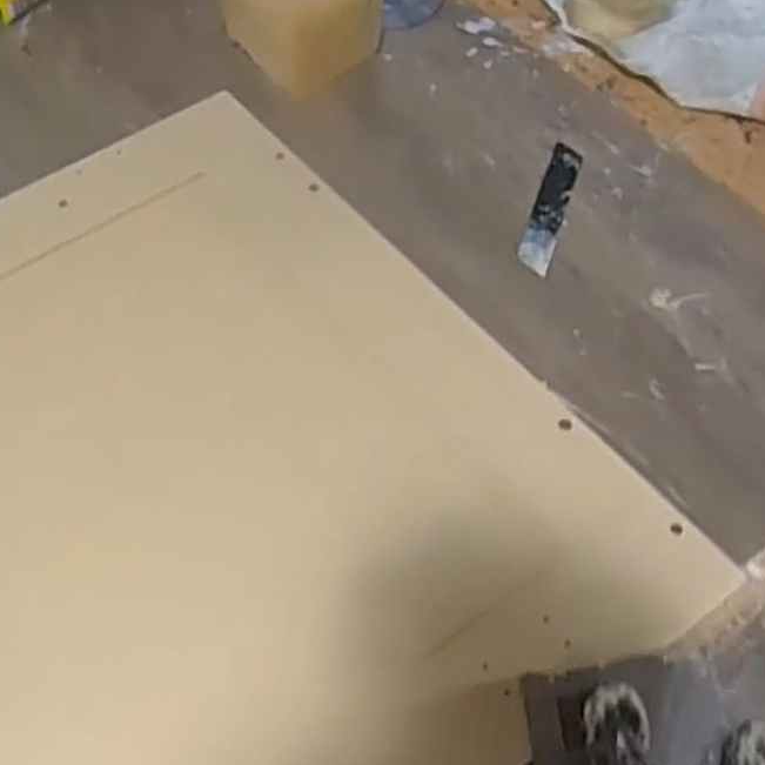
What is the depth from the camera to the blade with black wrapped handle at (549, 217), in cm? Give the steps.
Edges: (570, 147), (529, 269)
Real size across the view ≈ 7.2 cm
Size in pixels = √((570 − 529)² + (269 − 147)²) = 129 px
Focal length ≈ 890 px
Distance from the camera = focal length × real size ÷ size in pixels = 890 × 7.2 ÷ 129 = 49.7 cm
